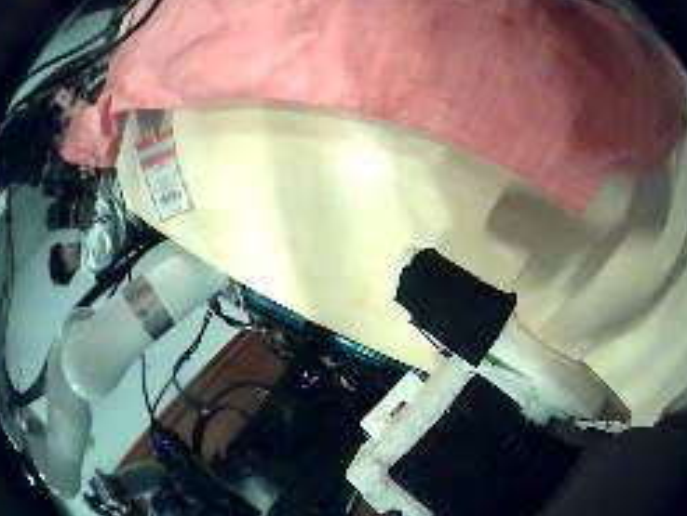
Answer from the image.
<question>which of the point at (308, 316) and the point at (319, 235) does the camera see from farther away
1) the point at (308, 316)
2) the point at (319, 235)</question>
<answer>1</answer>
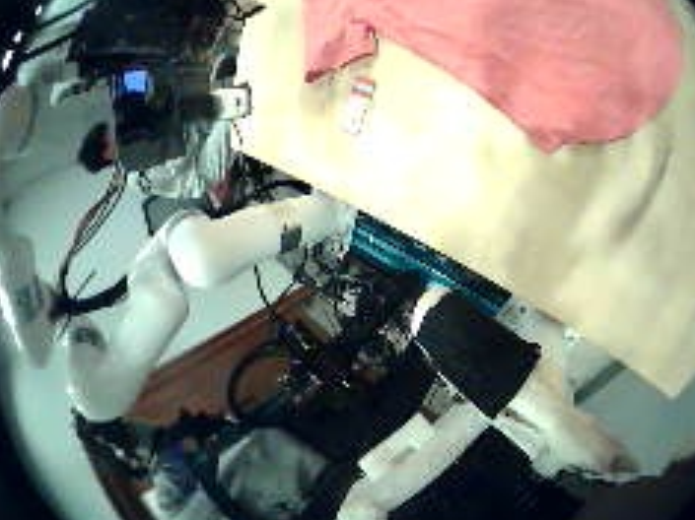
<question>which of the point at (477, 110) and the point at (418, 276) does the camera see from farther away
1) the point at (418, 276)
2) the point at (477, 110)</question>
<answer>1</answer>
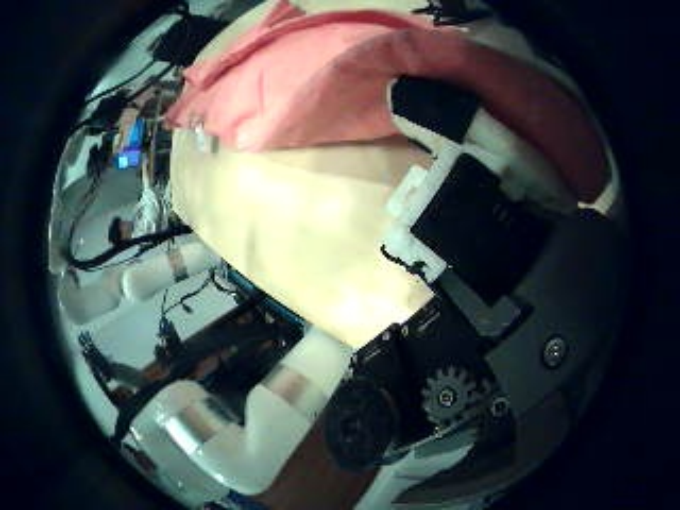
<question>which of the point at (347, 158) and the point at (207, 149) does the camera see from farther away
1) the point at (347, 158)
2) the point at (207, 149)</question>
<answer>2</answer>
